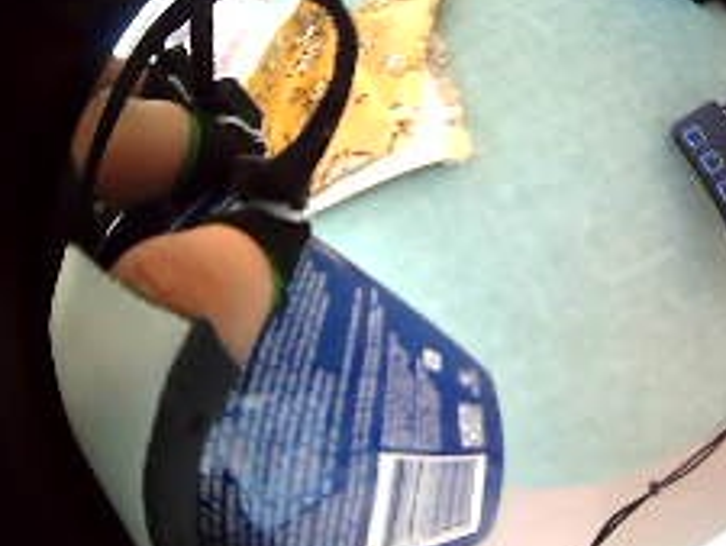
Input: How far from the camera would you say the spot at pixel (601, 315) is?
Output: 0.110 m
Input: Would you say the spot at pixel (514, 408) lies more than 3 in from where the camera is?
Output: yes
